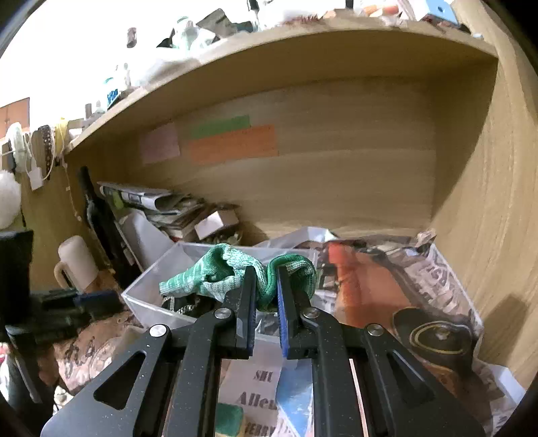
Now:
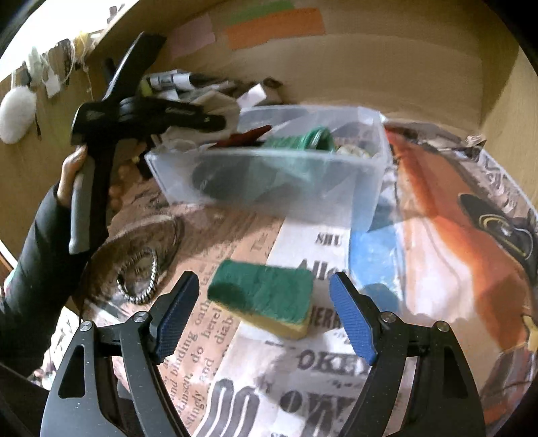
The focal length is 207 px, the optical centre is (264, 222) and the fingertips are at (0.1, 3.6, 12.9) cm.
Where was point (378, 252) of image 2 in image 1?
[300, 386]
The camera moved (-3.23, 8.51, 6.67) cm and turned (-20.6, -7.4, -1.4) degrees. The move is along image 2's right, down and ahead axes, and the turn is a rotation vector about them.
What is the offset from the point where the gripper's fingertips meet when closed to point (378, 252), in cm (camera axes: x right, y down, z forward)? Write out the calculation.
In image 1: (300, 386)
Lens distortion: too large to triangulate
Estimated depth ~ 15.1 cm
Right of the camera ~ 9.3 cm
Down from the camera ~ 2.5 cm
Offset = (right, down, depth) - fingertips = (9.3, 2.5, 15.1) - (0.1, 3.6, 12.9) = (9.2, -1.1, 2.2) cm
Between the fingers? no
